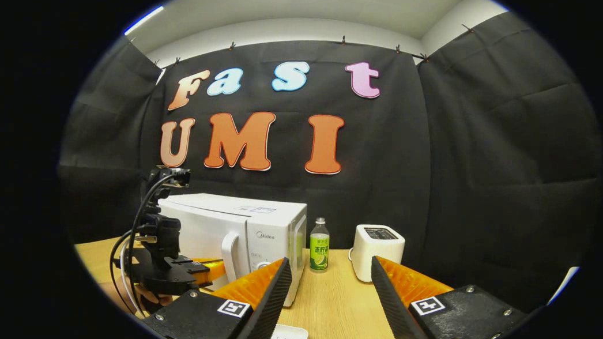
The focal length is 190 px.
What's the z-distance of the surface at (x=368, y=230) from the camera (cm)? Tell me briefly. Roughly 50.3 centimetres.
I'd like the distance from the camera to the green-labelled bottle located at (x=319, y=246). (Unit: cm) Tell me briefly. Maybe 50.0 centimetres.
how far away is the wooden table located at (x=339, y=312) from the camera in this shot
(Unit: cm) Tell me briefly. Approximately 27.9 centimetres.
Would you say the white toaster located at (x=377, y=248) or the surface at (x=429, y=135) is farther from the camera? Tell me briefly. The surface at (x=429, y=135), I'd say.
For this image, is the surface at (x=259, y=115) less than 100 centimetres away from the camera? Yes
Say which is nearer to the lens: the microwave located at (x=247, y=222) or the surface at (x=248, y=304). Tell me briefly. I'd say the surface at (x=248, y=304).
